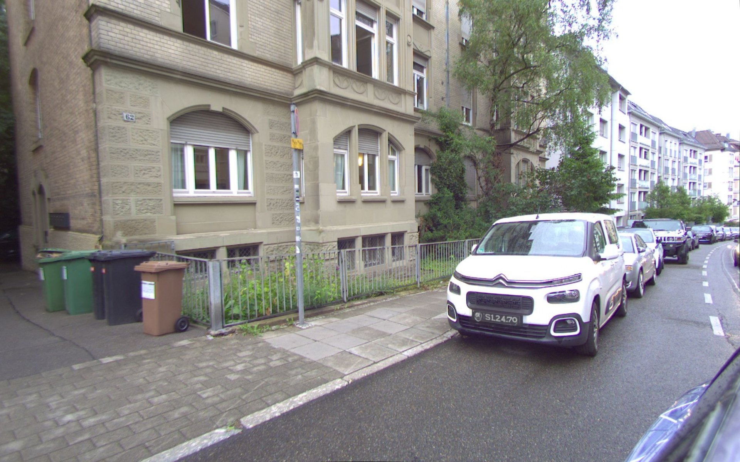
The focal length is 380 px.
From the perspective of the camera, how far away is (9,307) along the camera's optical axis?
759 centimetres

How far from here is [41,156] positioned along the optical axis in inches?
449

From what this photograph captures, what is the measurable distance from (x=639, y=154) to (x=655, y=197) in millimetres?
7147

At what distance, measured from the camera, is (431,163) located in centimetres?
1581

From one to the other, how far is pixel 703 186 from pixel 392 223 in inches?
3524

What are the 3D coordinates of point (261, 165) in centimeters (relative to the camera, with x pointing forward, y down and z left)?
(948, -146, 257)

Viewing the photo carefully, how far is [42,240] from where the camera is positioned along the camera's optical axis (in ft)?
39.2

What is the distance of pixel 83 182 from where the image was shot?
328 inches

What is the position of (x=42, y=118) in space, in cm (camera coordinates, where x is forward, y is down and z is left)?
(1090, -296, 918)

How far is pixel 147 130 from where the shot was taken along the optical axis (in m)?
7.52

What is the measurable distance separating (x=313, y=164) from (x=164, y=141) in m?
3.40

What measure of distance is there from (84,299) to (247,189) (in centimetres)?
408

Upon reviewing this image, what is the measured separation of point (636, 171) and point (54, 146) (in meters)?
57.7

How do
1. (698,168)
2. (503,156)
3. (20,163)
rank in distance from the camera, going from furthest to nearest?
(698,168) > (503,156) > (20,163)

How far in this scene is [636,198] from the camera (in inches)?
1919

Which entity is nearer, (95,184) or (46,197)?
(95,184)

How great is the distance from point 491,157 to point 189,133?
10.9 metres

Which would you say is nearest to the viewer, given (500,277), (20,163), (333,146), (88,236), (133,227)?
(500,277)

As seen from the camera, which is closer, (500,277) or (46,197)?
(500,277)

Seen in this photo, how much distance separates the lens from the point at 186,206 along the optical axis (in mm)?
8248

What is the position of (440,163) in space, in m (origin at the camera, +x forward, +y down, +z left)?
(15.85, -2.53, -3.11)

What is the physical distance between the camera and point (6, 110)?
14522mm

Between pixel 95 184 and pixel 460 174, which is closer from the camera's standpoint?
pixel 95 184
